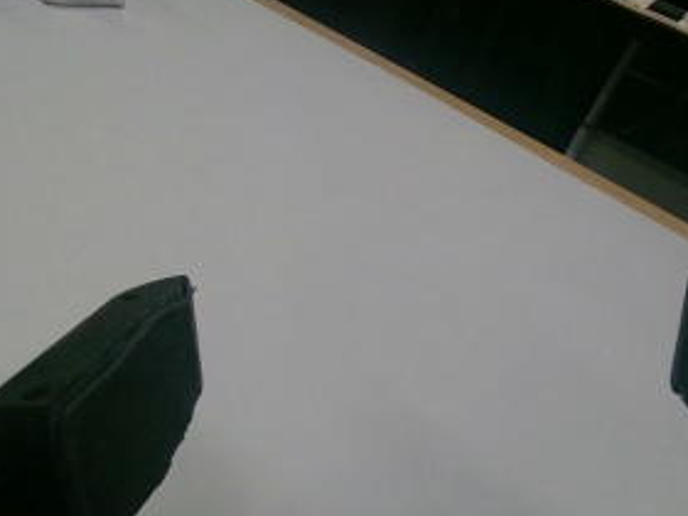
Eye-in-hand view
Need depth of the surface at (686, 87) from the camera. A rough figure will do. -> about 142 cm
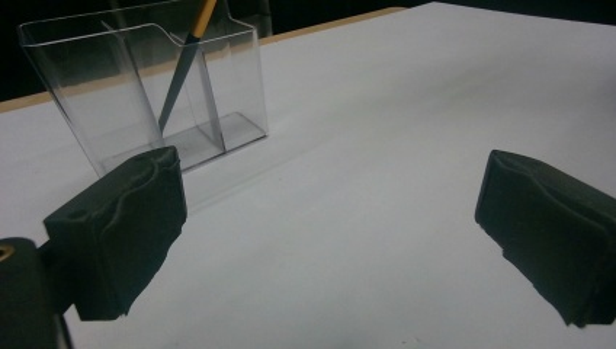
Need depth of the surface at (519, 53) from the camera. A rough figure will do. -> about 42 cm
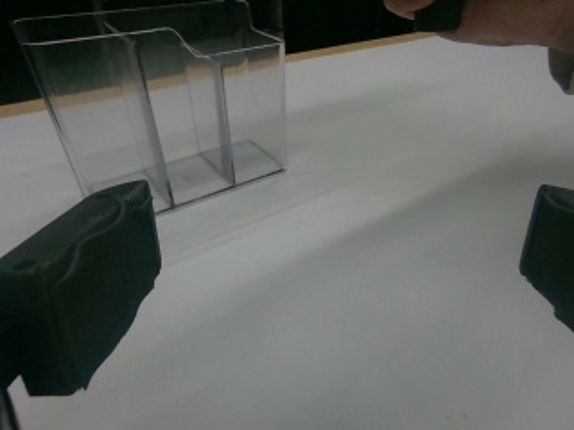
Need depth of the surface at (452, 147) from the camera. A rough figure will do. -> about 31 cm
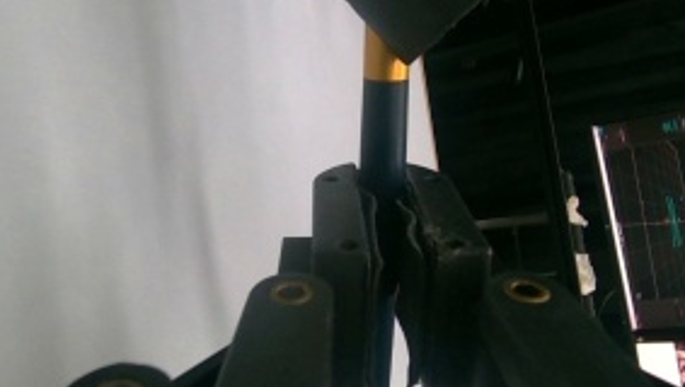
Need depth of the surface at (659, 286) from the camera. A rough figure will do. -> about 150 cm
